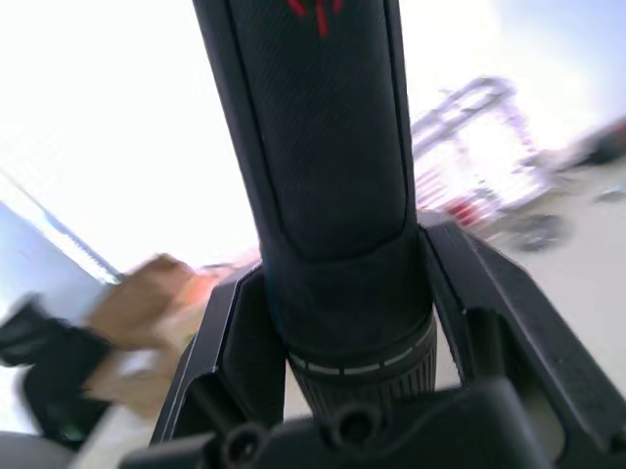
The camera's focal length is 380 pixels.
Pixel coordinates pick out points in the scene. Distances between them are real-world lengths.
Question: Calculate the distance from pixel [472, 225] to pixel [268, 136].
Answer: 17.5 inches

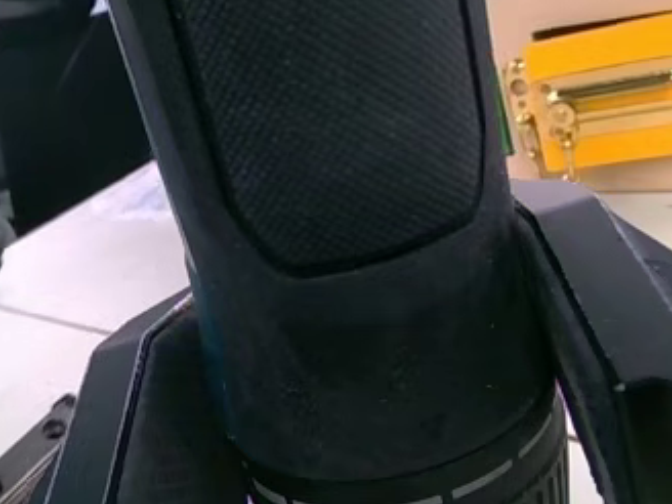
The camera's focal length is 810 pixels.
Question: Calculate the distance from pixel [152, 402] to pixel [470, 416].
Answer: 1.2 inches

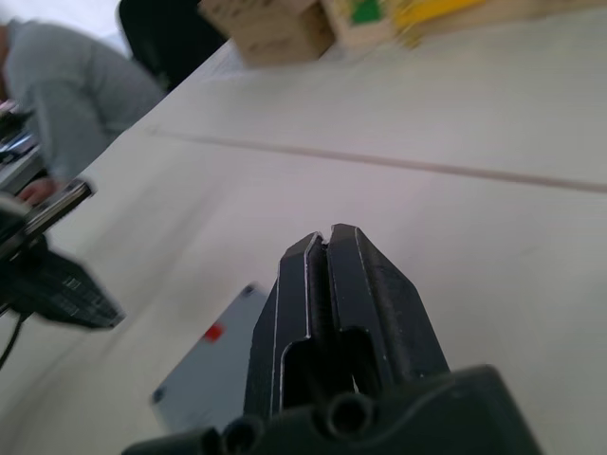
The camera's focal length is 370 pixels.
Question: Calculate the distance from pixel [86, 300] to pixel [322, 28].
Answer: 16.5 inches

